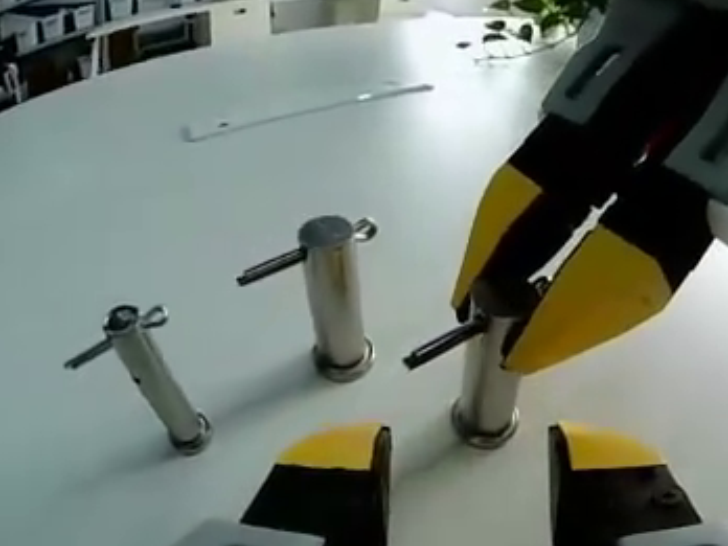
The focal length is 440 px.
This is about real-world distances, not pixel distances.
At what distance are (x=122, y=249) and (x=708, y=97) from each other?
1.008 feet

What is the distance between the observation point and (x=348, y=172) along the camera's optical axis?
0.324 m

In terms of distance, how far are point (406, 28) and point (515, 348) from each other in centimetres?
101.4

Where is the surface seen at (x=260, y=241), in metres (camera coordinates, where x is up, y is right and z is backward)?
(0.018, -0.062, -0.259)

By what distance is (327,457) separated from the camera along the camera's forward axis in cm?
9.3

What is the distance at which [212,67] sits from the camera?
0.652 meters

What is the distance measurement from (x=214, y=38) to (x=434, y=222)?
2774 mm

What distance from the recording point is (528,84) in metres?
0.526

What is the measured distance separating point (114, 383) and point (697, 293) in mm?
307

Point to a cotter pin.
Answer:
(440, 346)

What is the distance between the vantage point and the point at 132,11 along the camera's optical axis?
12.310ft

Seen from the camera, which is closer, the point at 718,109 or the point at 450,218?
the point at 718,109

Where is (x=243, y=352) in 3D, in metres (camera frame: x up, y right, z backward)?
(-0.036, -0.055, -0.193)

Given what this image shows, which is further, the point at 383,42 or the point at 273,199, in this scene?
the point at 383,42

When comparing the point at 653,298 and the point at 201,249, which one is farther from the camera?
the point at 201,249

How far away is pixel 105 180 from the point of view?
339 mm

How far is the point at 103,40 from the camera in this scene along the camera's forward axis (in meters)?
3.292

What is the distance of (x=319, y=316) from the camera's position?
0.164 m
